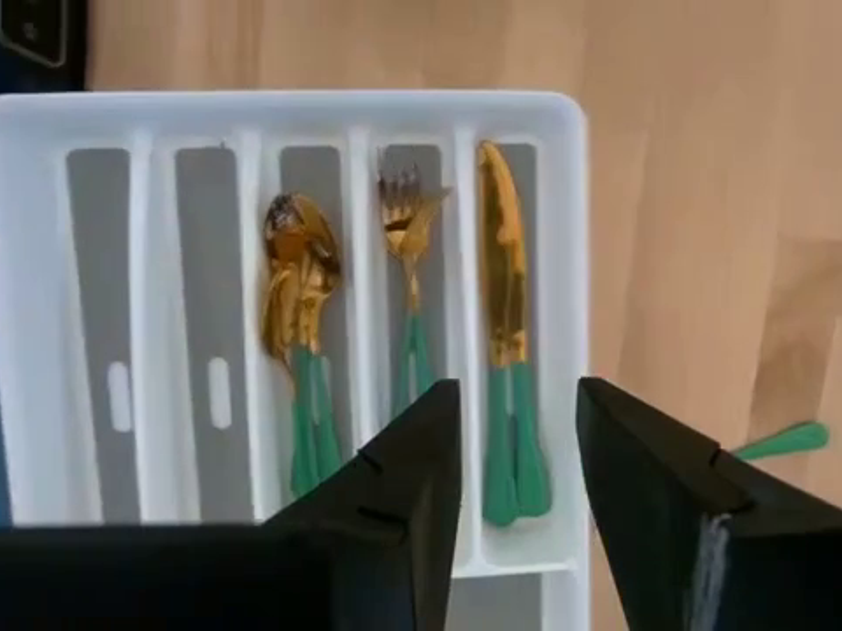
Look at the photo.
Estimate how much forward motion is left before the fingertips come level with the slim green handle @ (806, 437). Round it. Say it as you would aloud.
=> twenty-three centimetres
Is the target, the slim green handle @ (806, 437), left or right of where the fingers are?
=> right
